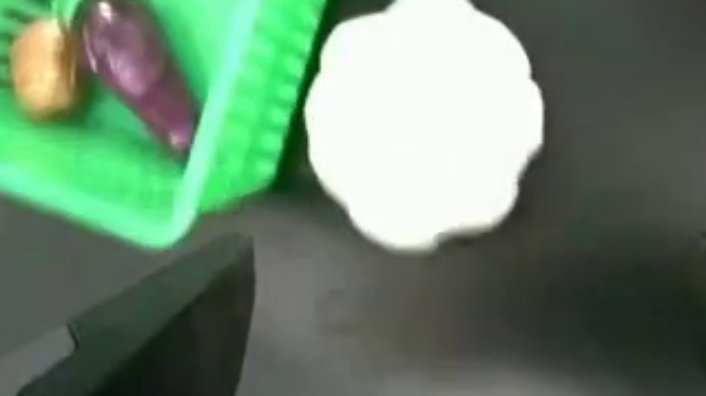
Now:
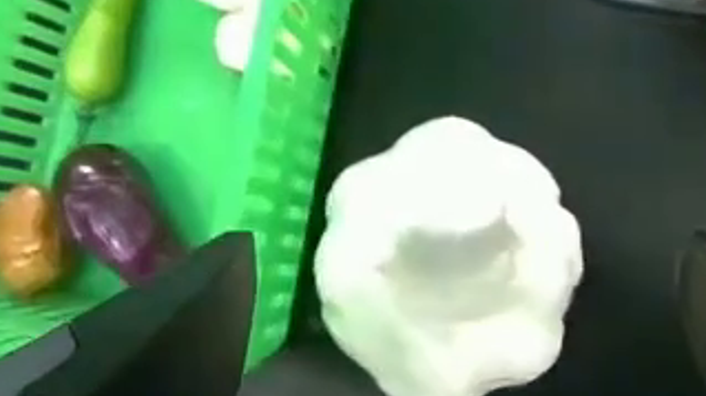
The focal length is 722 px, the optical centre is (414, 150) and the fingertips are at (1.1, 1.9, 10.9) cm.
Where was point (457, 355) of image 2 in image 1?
[423, 197]
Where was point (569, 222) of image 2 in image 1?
[536, 96]
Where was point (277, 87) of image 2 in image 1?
out of view
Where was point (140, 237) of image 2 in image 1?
[150, 74]
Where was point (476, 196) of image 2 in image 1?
[455, 62]
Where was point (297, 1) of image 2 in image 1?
out of view
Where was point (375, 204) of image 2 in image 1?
[365, 58]
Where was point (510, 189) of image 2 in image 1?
[485, 59]
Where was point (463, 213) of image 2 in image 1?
[442, 73]
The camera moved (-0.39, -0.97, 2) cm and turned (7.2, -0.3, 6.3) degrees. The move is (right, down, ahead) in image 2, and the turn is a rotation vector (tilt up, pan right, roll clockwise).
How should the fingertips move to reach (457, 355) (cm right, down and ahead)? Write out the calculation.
Match in image 1: (423, 197)
Lens distortion: small
Corrected for the turn = (423, 197) rotated by (-7.2, 0.3, -6.3) degrees = (437, 288)
Parallax in y = 288 − 355 = -67 px
Pixels from centre = 288 − 150 = 138 px
Depth = (focal length × move down − pixels from centre × move ahead) ÷ parallax = (722 × (-0.97) − 138 × 2) ÷ (-67) = (-700.34 − 276) ÷ (-67) = -976.34 ÷ (-67) = 14.6 cm
Right of the camera = (x − centre x) × depth ÷ focal length = (457 − 414) × 14.6 ÷ 722 = 0.9 cm
Down from the camera = (y − centre y) × depth ÷ focal length = (355 − 150) × 14.6 ÷ 722 = 4.1 cm
From the fingertips = (right, down, depth) − fingertips = (0.9, 4.1, 14.6) − (1.1, 1.9, 10.9) = (-0.2, 2.2, 3.7) cm
Would closing now pinch that exact spot? no
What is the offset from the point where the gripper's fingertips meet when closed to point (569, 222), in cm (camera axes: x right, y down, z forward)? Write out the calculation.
Match in image 1: (536, 96)
Lens distortion: small
Corrected for the turn = (536, 96) rotated by (-7.2, 0.3, -6.3) degrees = (538, 173)
Parallax in y = 173 − 222 = -49 px
Pixels from centre = 173 − 150 = 23 px
Depth = (focal length × move down − pixels from centre × move ahead) ÷ parallax = (722 × (-0.97) − 23 × 2) ÷ (-49) = (-700.34 − 46) ÷ (-49) = -746.34 ÷ (-49) = 15.2 cm
Right of the camera = (x − centre x) × depth ÷ focal length = (569 − 414) × 15.2 ÷ 722 = 3.3 cm
Down from the camera = (y − centre y) × depth ÷ focal length = (222 − 150) × 15.2 ÷ 722 = 1.5 cm
From the fingertips = (right, down, depth) − fingertips = (3.3, 1.5, 15.2) − (1.1, 1.9, 10.9) = (2.2, -0.4, 4.3) cm
Would closing now pinch that exact spot? no
